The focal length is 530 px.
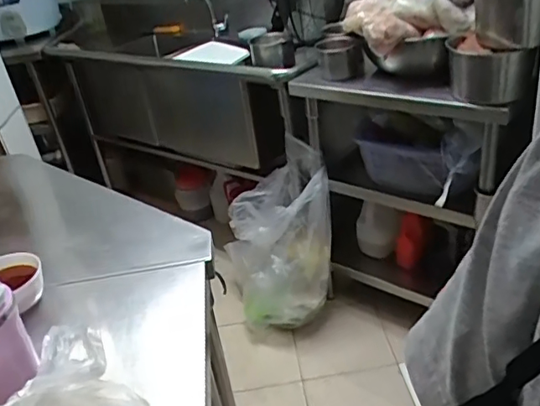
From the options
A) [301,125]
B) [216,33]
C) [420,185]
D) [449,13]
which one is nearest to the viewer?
[449,13]

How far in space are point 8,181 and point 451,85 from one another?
99.1cm

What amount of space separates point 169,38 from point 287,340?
106.6cm

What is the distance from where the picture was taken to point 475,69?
1.174 metres

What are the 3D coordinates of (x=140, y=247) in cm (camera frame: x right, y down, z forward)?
(-20.4, 6.9, 83.5)

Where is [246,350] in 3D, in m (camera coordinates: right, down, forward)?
(-0.073, 0.465, 1.674)

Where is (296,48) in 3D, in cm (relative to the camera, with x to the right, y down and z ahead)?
(8.3, -48.7, 166.8)

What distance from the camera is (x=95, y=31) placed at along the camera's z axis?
6.817 feet

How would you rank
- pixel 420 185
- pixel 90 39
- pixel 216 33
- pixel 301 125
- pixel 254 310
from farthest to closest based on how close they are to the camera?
pixel 90 39
pixel 216 33
pixel 254 310
pixel 301 125
pixel 420 185

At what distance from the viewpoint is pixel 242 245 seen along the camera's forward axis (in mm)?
1816

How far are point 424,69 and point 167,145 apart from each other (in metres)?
0.913

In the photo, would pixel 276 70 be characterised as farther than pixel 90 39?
No

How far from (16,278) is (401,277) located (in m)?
1.150

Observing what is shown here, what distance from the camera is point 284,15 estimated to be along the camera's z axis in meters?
1.563

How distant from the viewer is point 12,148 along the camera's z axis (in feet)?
4.644

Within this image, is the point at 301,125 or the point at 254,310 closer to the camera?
the point at 301,125

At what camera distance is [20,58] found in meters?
1.711

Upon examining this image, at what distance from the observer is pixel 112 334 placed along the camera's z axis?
0.819m

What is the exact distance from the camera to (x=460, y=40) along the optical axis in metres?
1.223

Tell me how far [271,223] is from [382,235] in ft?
1.234

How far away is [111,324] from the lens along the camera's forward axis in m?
0.807

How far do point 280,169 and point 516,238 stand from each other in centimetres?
143.6

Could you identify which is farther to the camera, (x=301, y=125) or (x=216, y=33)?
(x=216, y=33)
